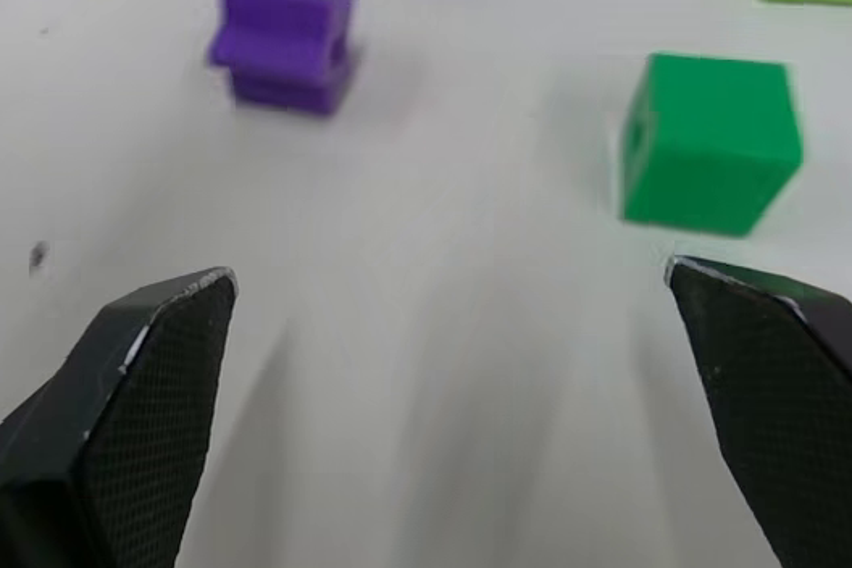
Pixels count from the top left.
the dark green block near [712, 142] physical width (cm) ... 4
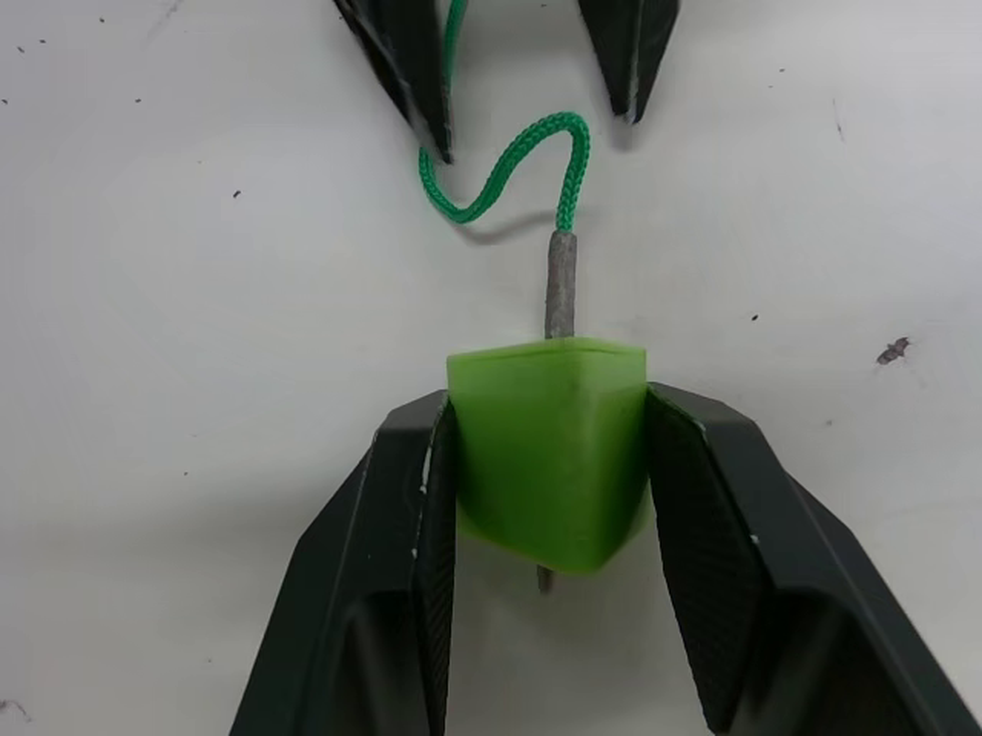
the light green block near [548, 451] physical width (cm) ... 3
